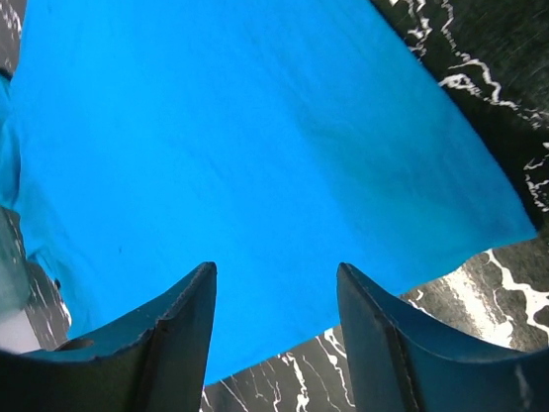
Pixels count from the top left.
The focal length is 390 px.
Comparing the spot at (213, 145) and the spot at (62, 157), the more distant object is the spot at (62, 157).
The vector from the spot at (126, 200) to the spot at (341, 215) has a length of 10.0 inches.
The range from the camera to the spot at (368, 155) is 8.3 inches.
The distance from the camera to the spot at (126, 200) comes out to 15.7 inches.
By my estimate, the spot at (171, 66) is 12.0 inches from the camera.
